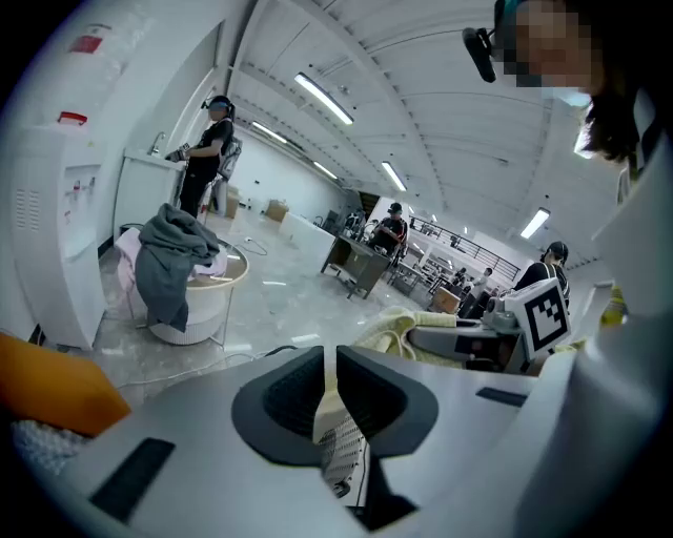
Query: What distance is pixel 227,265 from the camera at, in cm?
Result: About 65.8 centimetres.
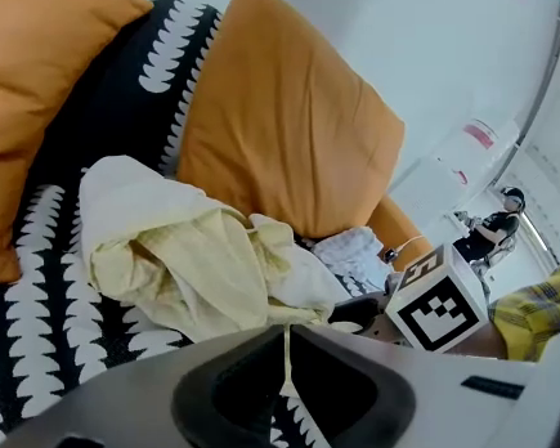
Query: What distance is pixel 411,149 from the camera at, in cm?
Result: About 79.7 centimetres.
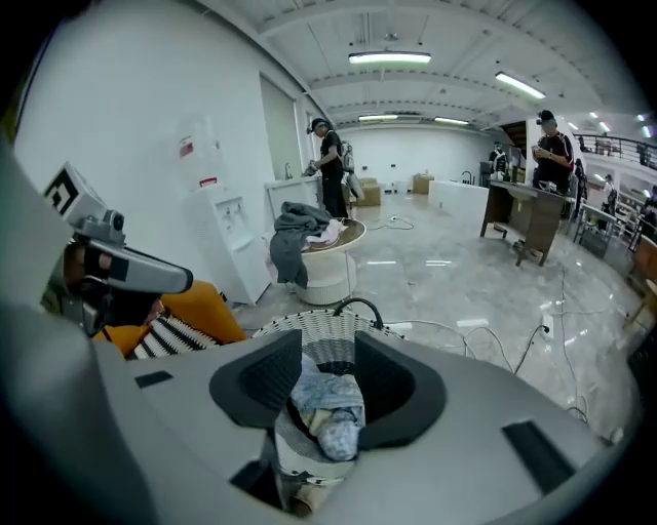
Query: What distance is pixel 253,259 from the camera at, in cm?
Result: About 103.6 centimetres.
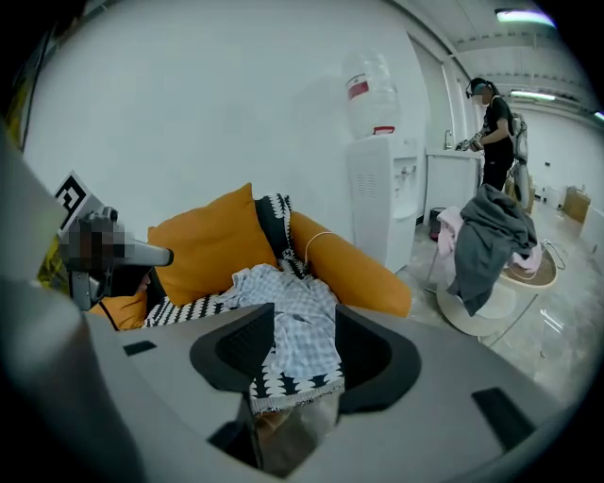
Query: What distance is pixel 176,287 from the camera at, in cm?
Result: About 43.6 centimetres.
